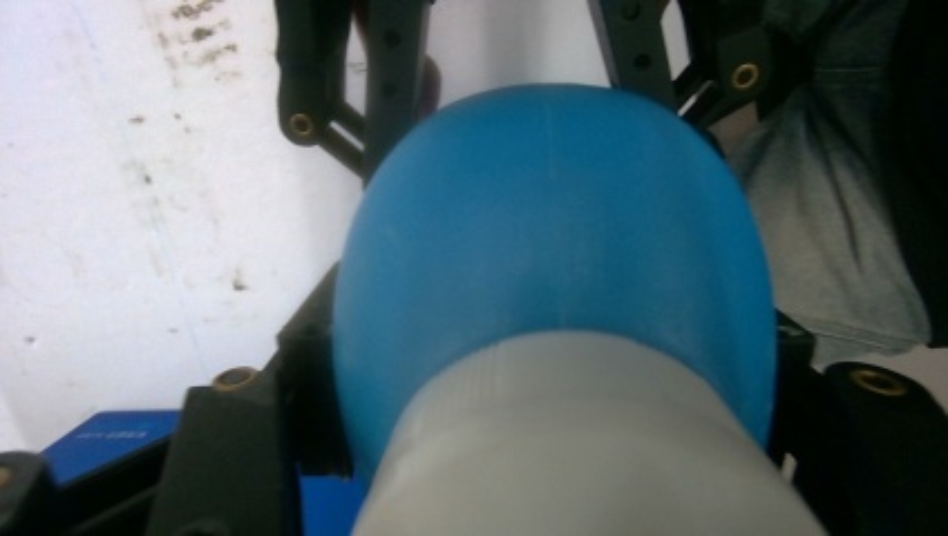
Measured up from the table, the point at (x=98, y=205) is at 0.0 centimetres.
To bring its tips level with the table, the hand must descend 15.1 centimetres.
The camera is 25.6 centimetres above the table.
